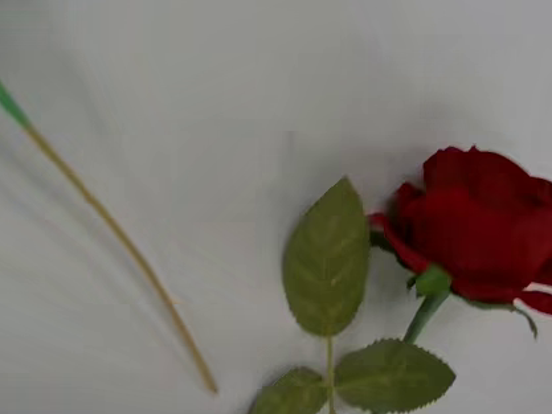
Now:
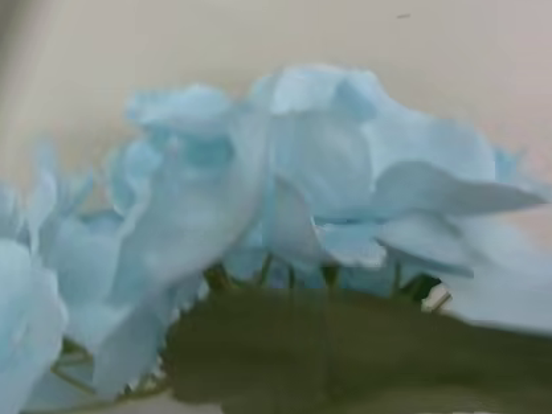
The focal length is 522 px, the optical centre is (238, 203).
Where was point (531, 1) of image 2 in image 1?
out of view
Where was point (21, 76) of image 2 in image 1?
out of view
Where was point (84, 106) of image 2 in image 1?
out of view
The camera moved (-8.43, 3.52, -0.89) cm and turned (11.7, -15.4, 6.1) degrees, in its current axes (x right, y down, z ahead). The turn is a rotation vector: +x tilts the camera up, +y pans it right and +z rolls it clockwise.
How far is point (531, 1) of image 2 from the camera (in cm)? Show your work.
In image 1: out of view, so can't triangulate
Depth ~ 23.7 cm
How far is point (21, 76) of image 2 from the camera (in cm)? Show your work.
In image 1: out of view, so can't triangulate
Depth ~ 19.1 cm
